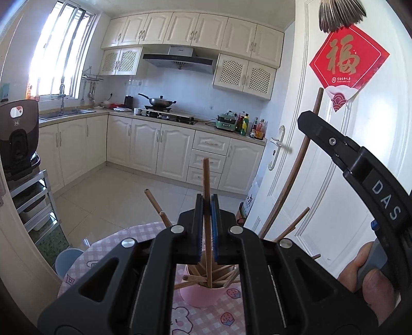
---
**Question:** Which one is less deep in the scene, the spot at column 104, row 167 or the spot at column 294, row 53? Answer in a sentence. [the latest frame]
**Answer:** Depth-wise, of the spot at column 104, row 167 and the spot at column 294, row 53, the nearer is the spot at column 294, row 53.

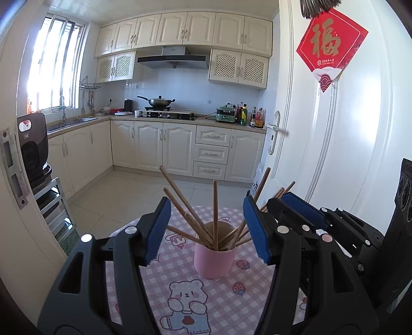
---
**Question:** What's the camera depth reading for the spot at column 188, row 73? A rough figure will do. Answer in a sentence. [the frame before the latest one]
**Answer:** The distance from the camera to the spot at column 188, row 73 comes out to 203 cm.

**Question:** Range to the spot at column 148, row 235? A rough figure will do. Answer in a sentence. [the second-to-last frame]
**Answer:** Along the camera's viewing axis, the spot at column 148, row 235 is 35 cm out.

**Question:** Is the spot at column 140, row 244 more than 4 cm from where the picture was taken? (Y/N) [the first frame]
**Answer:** Y

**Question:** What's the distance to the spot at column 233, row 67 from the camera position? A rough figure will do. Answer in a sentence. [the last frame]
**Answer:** The camera sees the spot at column 233, row 67 at a depth of 176 cm.

